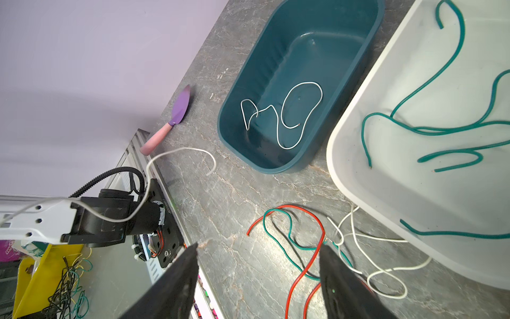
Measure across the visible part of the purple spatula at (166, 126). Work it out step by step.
Physical span ≈ 19.3 cm
Edges: (145, 155), (190, 94)
Span in pixels = sqrt((190 - 145)^2 + (155 - 94)^2) = 76 px
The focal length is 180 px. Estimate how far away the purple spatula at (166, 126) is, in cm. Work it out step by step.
Distance from the camera = focal length * physical span / span in pixels = 180 * 19.3 / 76 = 45.7 cm
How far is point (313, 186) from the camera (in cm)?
25.0
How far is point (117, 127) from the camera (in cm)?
55.5
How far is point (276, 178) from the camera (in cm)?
28.3
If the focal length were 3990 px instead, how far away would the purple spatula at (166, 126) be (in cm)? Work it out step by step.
Distance from the camera = focal length * physical span / span in pixels = 3990 * 19.3 / 76 = 1013.2 cm
